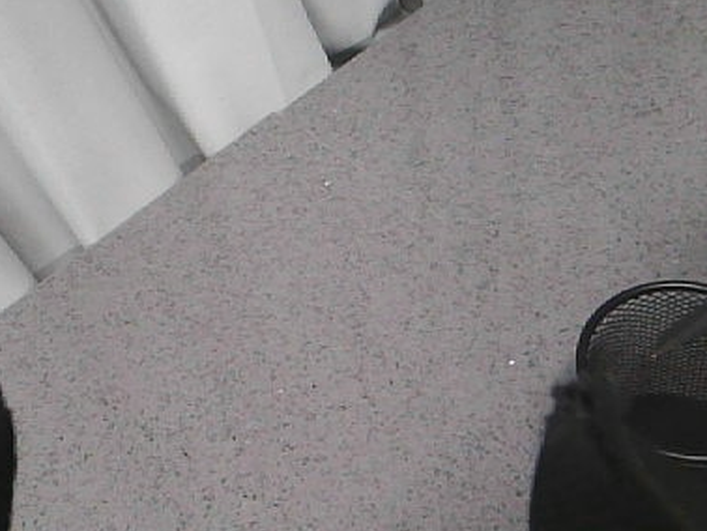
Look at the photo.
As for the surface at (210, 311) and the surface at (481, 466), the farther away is the surface at (210, 311).
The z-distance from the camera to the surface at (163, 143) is 661 mm.
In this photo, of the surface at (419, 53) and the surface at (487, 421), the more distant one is the surface at (419, 53).
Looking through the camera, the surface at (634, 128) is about 633 mm away.
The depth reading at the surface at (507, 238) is 593 mm.
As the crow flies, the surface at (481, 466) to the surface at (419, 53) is 346 mm.
